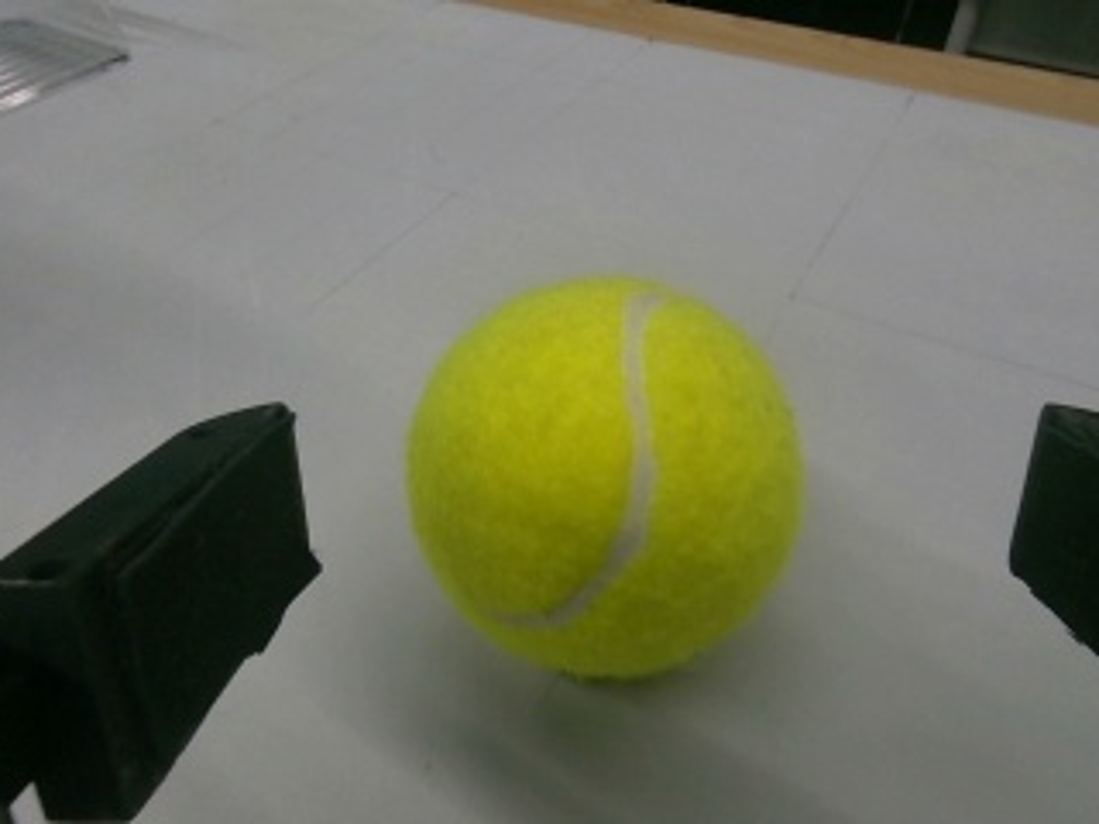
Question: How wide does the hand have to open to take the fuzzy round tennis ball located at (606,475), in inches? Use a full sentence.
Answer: The fuzzy round tennis ball located at (606,475) is approximately 2.3 in in width.

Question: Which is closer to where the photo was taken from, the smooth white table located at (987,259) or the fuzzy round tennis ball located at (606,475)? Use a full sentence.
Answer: The nearer to the camera, of the smooth white table located at (987,259) and the fuzzy round tennis ball located at (606,475), is the fuzzy round tennis ball.

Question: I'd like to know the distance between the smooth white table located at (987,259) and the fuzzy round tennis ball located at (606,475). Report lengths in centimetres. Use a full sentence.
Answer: Measured in 3D, the distance from the smooth white table located at (987,259) to the fuzzy round tennis ball located at (606,475) is 18.1 cm.

